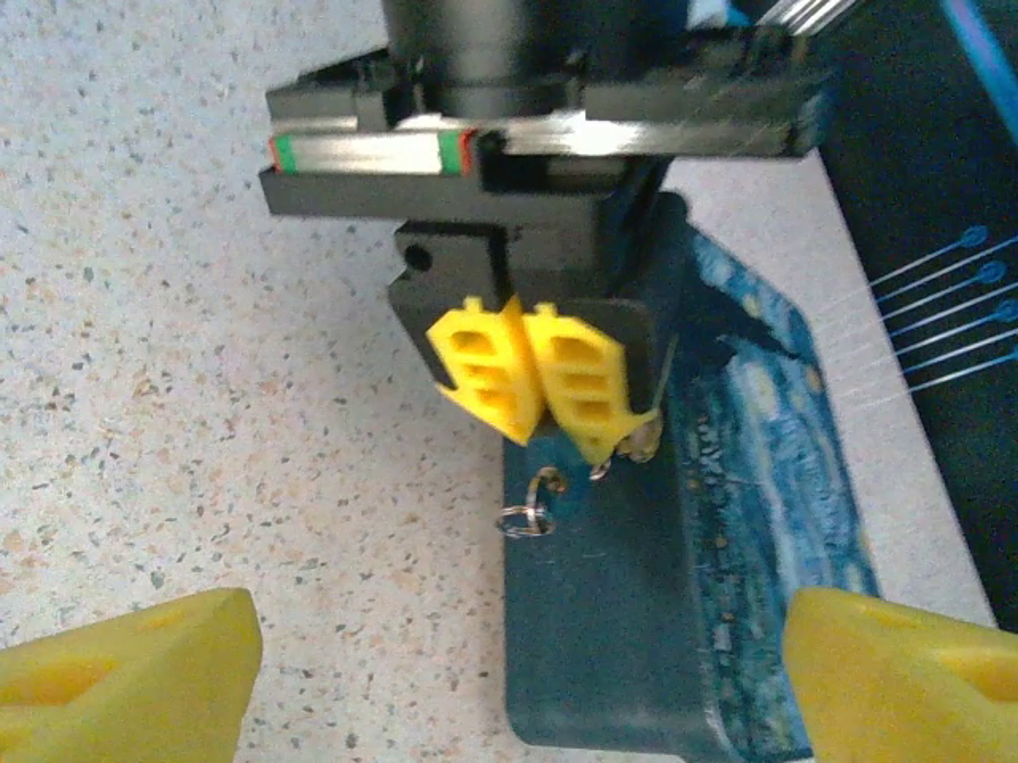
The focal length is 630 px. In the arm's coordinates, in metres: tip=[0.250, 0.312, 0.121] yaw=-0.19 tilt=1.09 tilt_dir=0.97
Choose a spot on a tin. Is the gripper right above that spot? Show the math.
Tin: at (748, 526)
Going straight down, the gripper lands at: (276, 663)
Offset right in the picture ≈ 0.103 m
Offset up in the picture ≈ 0.036 m
Picture right, in the arm's axes = (cos(yaw), sin(yaw)) = (cos(-0.19), sin(-0.19)) = (0.982, -0.189)
Picture up, in the arm's axes = (-sin(yaw), cos(yaw)) = (0.189, 0.982)
Move = offset right × picture right + offset up × picture up = 0.103 × (0.982, -0.189) + 0.036 × (0.189, 0.982) = (0.108, 0.016) m
Target = tip + move = (0.250, 0.312) + (0.108, 0.016) = (0.358, 0.328) m
Distance to move = √(0.108² + 0.016²) = 0.109 m
Lined up (within 0.02 m)? 0.109 ≥ 0.02, so no
